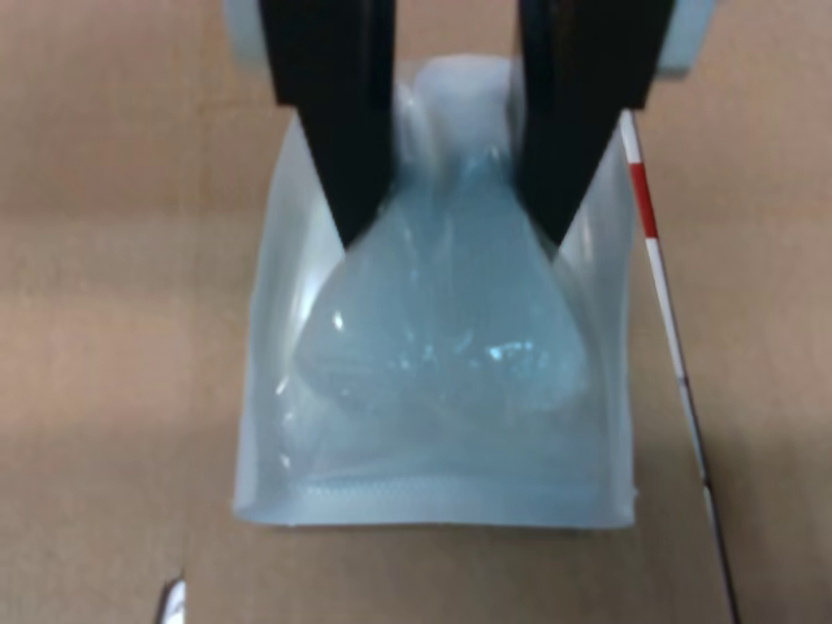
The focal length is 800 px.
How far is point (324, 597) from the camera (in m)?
0.113
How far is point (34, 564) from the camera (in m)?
0.116
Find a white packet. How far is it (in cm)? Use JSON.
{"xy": [449, 432], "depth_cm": 11.0}
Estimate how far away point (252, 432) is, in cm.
11.5
